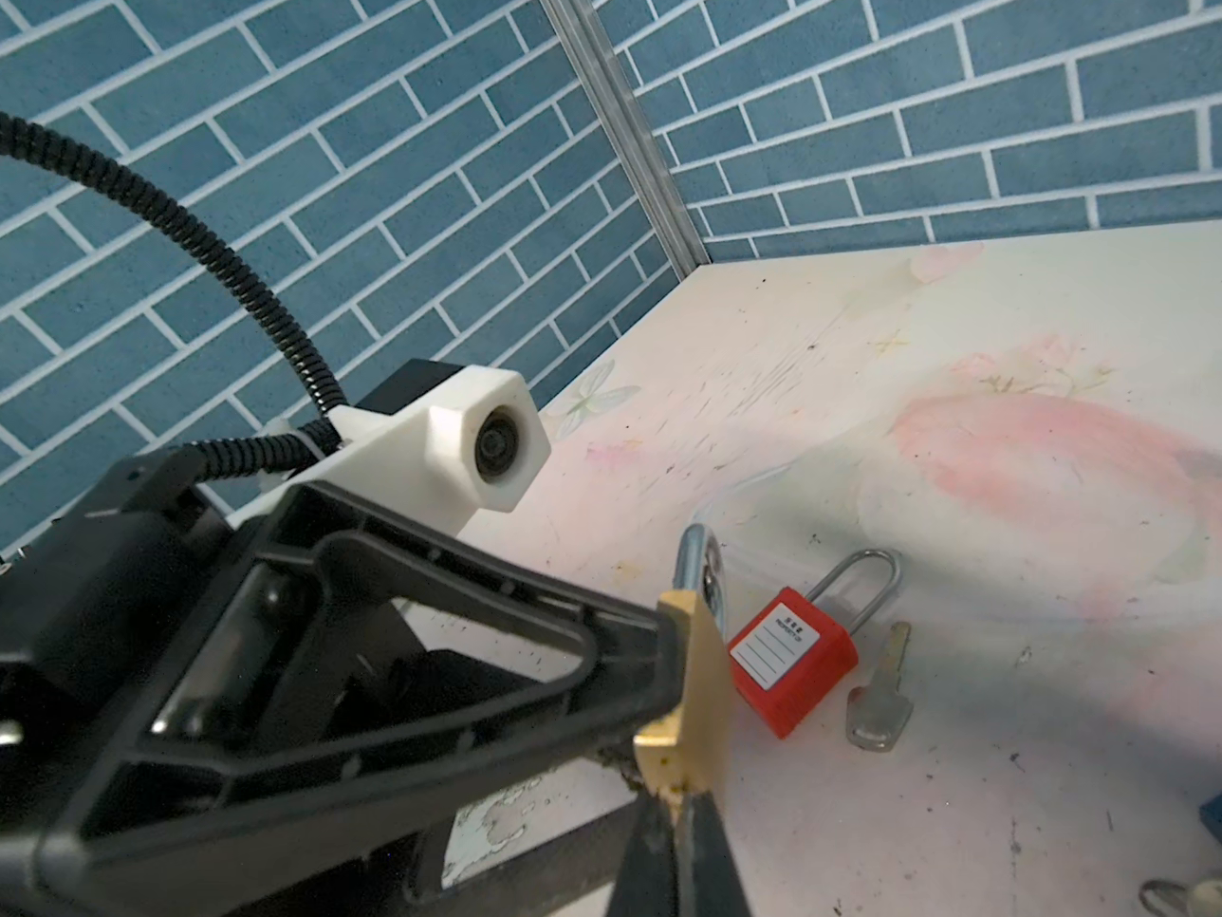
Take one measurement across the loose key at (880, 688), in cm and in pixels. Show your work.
Physical span ~ 4.0 cm
Edge pixels: (876, 751), (884, 645)
Span in pixels = sqrt((884 - 876)**2 + (751 - 645)**2) = 106 px
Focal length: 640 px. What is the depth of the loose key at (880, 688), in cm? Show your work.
Depth = focal length * physical span / span in pixels = 640 * 4.0 / 106 = 24.2 cm
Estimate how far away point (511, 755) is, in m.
0.091
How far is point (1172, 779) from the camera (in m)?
0.186
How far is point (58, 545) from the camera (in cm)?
10.3
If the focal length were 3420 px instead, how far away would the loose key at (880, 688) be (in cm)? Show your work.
Depth = focal length * physical span / span in pixels = 3420 * 4.0 / 106 = 129.1 cm
